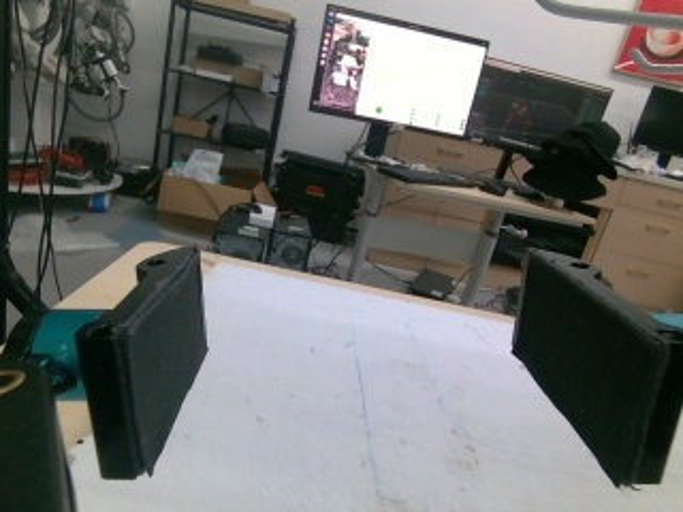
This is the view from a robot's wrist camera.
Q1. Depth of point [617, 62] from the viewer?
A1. 294.9 centimeters.

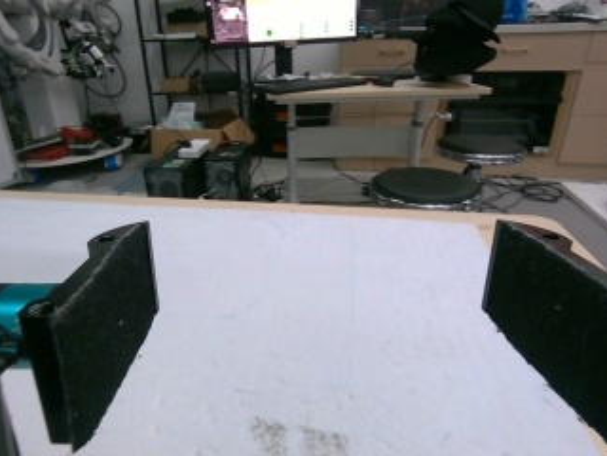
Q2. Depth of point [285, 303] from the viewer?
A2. 31.9 centimeters.

